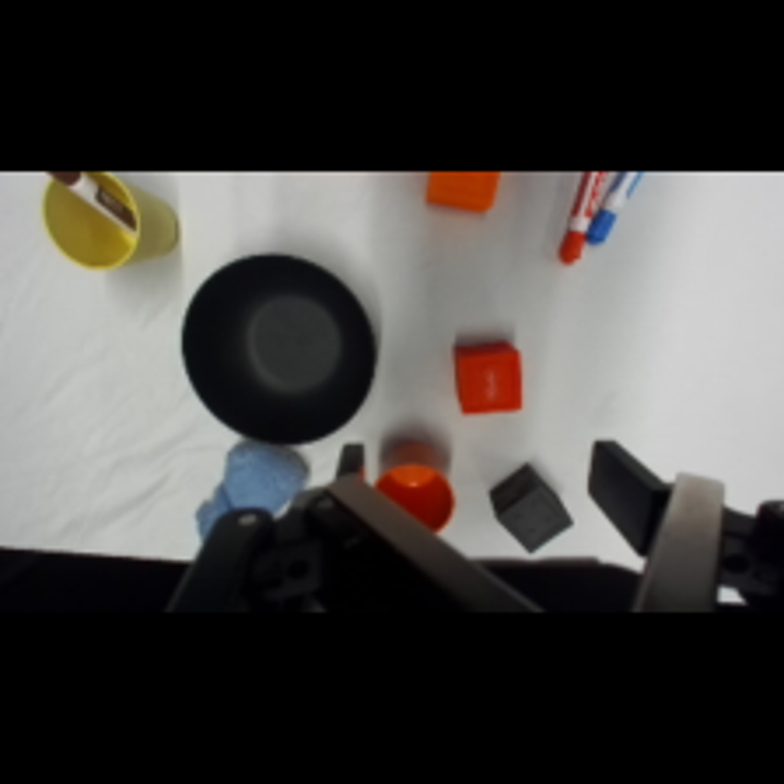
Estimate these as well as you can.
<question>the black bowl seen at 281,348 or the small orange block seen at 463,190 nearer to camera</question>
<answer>the small orange block</answer>
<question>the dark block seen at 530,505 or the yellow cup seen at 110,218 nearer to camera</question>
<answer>the yellow cup</answer>
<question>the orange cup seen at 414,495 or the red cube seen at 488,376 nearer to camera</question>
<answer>the red cube</answer>
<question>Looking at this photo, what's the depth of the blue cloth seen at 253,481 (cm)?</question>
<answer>~43.5 cm</answer>
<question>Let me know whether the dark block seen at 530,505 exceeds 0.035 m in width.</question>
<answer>yes</answer>
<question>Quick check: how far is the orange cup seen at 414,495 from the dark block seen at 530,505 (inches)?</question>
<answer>~4.7 in</answer>
